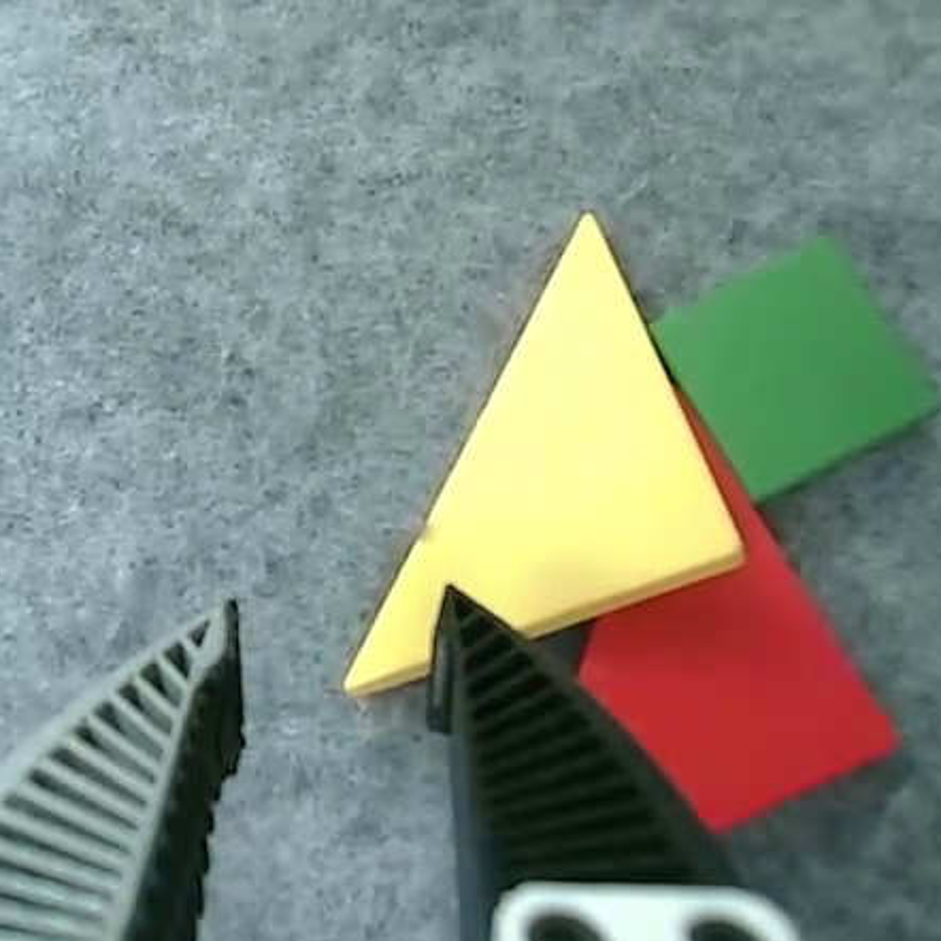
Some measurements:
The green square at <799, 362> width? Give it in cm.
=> roughly 3.4 cm
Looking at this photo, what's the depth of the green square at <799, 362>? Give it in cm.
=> The green square at <799, 362> sits about 16.2 cm away.
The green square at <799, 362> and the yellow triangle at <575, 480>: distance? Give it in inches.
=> Straight line: 1.7 in.
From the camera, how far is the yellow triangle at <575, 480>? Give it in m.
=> Approximately 0.158 m.
